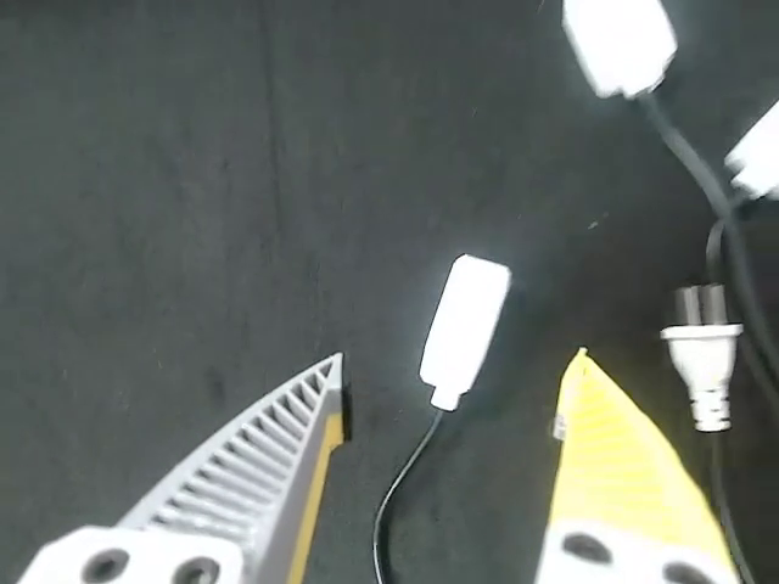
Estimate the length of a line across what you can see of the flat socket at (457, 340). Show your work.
Real size ≈ 5.9 cm
Edges: (435, 407), (486, 260)
Apparent size = √((486 - 435)² + (407 - 260)²) = 156 px
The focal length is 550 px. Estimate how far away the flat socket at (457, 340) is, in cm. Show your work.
Depth = focal length × real size / apparent size = 550 × 5.9 / 156 = 20.8 cm
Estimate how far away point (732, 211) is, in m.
0.220
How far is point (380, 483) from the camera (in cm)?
22.0
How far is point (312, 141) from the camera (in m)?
0.264
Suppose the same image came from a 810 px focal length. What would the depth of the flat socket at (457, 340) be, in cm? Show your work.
Depth = focal length × real size / apparent size = 810 × 5.9 / 156 = 30.6 cm
